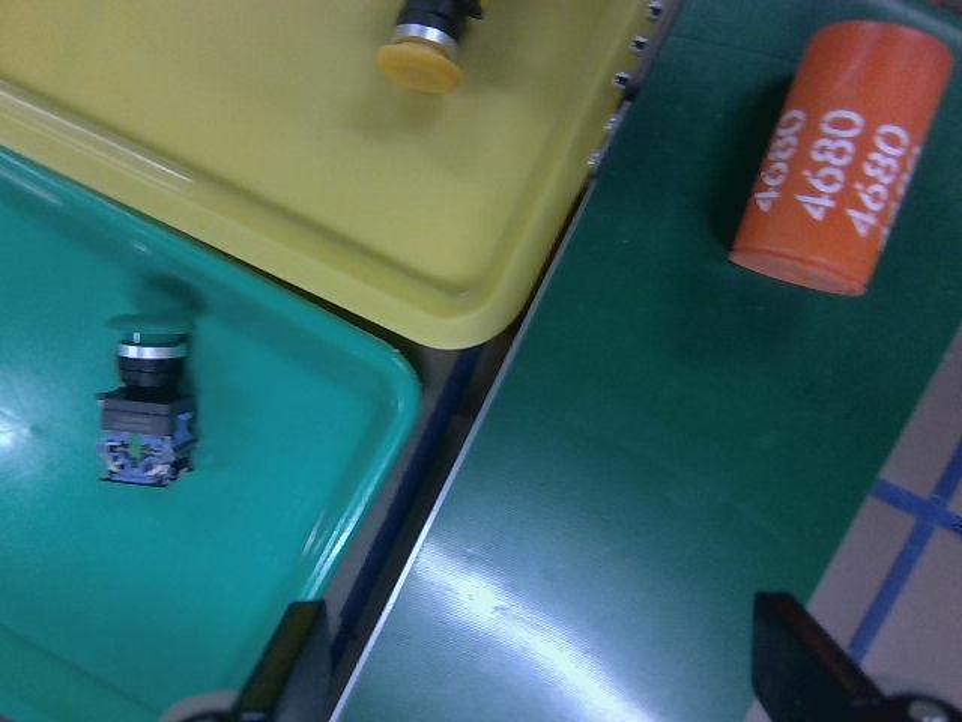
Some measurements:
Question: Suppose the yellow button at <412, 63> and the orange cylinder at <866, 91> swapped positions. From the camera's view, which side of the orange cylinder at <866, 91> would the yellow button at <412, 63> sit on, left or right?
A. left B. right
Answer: B.

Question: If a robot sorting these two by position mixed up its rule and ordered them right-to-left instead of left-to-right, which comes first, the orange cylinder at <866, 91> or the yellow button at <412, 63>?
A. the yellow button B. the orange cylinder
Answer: B.

